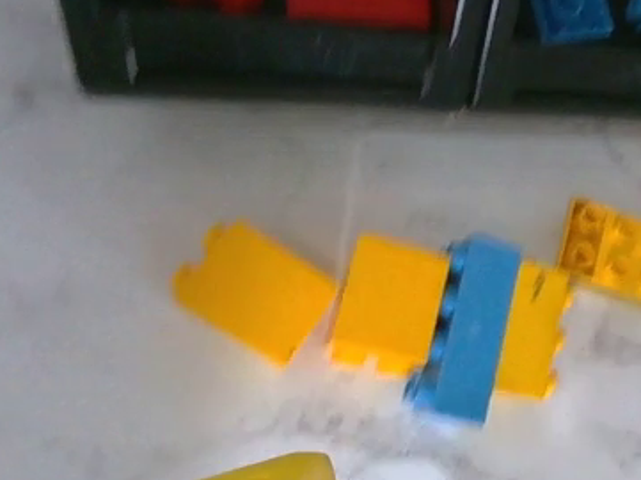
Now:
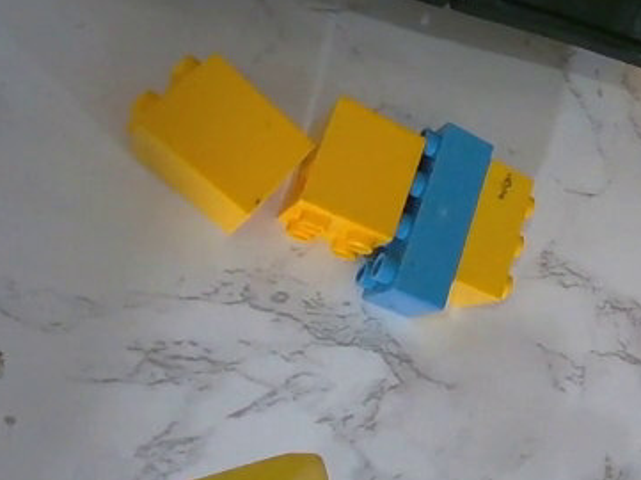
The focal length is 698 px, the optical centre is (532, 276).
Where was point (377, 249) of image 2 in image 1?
[415, 371]
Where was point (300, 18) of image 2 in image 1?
[327, 146]
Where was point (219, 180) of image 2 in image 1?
[253, 338]
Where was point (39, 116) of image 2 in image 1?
[105, 291]
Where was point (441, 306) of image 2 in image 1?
[482, 418]
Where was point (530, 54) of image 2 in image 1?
[563, 127]
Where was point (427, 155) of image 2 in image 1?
[453, 271]
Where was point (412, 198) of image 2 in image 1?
[443, 317]
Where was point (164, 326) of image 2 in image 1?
[231, 464]
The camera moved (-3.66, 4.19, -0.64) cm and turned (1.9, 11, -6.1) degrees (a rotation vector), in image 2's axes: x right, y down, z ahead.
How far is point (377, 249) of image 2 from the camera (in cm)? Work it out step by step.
Same point in image 1: (415, 371)
Lens distortion: small
With the camera's turn undone = (415, 371) rotated by (-1.9, -11, 6.1) degrees = (259, 379)
Disparity in y = 379 - 249 = 130 px
Pixels from centre = 379 - 276 = 103 px
Depth = (focal length * move down - pixels from centre * move ahead) / disparity = (698 * 4.19 - 103 * (-0.64)) / 130 = (2924.62 - (-65.92)) / 130 = 2990.54 / 130 = 23.0 cm
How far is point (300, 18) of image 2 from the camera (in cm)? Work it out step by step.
Same point in image 1: (327, 146)
Lens distortion: small
With the camera's turn undone = (327, 146) rotated by (-1.9, -11, 6.1) degrees = (188, 131)
Disparity in y = 131 - 18 = 113 px
Pixels from centre = 131 - 276 = -145 px
Depth = (focal length * move down - pixels from centre * move ahead) / disparity = (698 * 4.19 - (-145) * (-0.64)) / 113 = (2924.62 - 92.8) / 113 = 2831.82 / 113 = 25.1 cm
